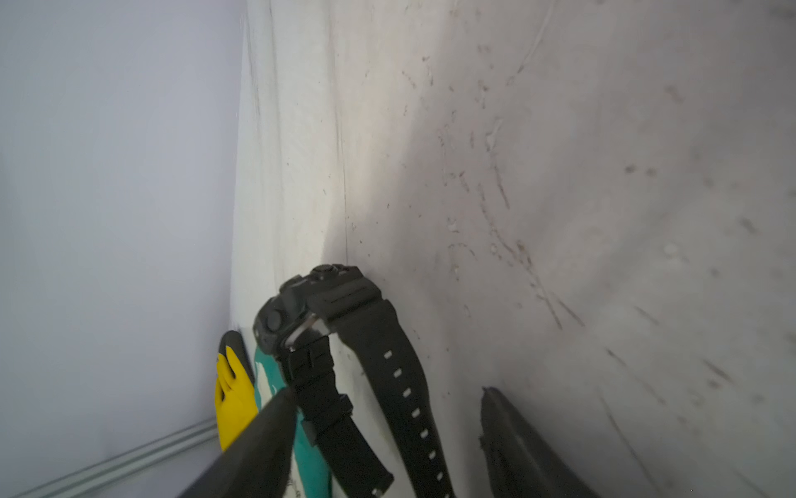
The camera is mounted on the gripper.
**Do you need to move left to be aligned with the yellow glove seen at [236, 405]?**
yes

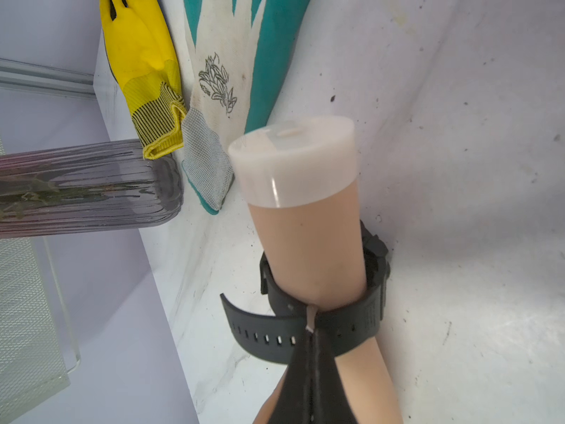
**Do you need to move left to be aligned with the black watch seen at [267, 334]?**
yes

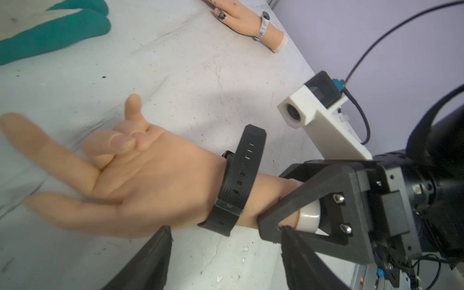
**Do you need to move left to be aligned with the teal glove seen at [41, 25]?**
yes

